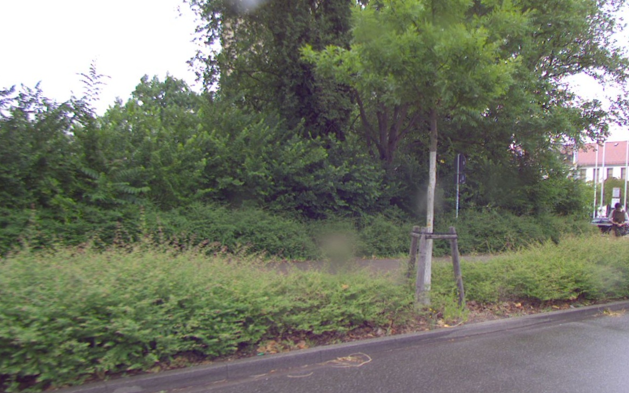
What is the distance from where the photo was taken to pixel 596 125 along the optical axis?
30296 mm

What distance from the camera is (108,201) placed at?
426 inches

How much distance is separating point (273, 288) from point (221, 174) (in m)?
8.00

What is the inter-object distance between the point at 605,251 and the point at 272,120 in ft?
28.8

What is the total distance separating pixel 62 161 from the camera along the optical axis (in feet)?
33.7

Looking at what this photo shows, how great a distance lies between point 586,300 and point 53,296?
7802 millimetres

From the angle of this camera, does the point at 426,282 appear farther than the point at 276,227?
No

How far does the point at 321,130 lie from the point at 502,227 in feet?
21.6

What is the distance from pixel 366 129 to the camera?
20.8 meters

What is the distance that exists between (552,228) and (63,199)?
1553cm

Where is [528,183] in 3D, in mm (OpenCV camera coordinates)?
(7587, -440, 18473)

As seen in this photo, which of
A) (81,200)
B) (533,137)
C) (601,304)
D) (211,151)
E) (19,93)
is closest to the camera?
(601,304)

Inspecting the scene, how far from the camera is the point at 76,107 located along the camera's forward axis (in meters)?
11.7

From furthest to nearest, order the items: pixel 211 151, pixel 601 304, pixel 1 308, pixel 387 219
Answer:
pixel 387 219
pixel 211 151
pixel 601 304
pixel 1 308

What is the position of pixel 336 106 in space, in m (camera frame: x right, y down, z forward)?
(0.61, -2.32, 14.45)

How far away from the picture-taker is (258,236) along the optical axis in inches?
479

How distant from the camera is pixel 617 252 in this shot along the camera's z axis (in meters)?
9.44

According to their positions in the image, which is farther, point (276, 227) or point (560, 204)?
point (560, 204)

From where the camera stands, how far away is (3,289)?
4280 mm

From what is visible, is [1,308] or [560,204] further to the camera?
[560,204]

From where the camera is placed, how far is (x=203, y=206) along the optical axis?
1180cm

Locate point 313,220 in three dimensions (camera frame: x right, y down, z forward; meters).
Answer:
(-0.01, 0.62, 14.09)

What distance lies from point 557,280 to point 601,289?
1.03 metres
